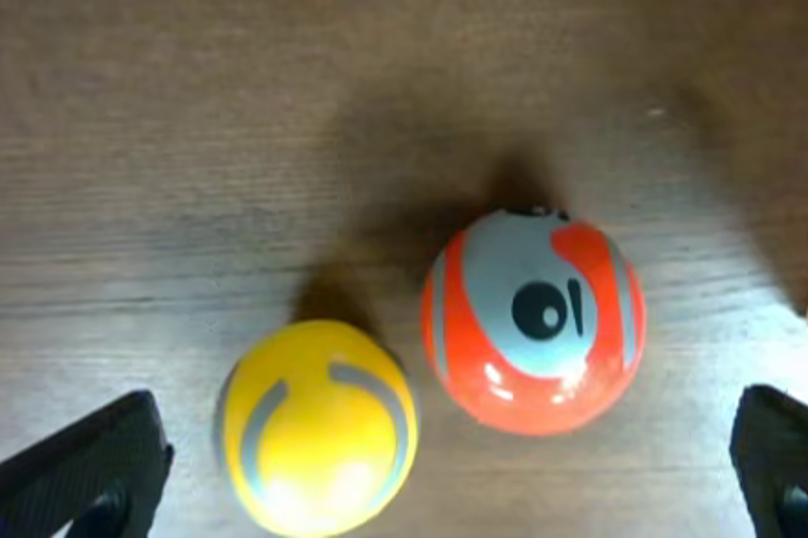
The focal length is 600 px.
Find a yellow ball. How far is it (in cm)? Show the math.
Position in the image: (317, 419)
Opposite edges: (224, 458), (410, 396)
Span in pixels = sqrt((410 - 224)^2 + (458 - 396)^2) = 196 px
Actual span: about 5.3 cm
Depth = focal length * actual span / span in pixels = 600 * 5.3 / 196 = 16.2 cm
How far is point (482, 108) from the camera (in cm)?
18.1
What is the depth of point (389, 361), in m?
0.175
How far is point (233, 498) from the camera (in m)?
0.226
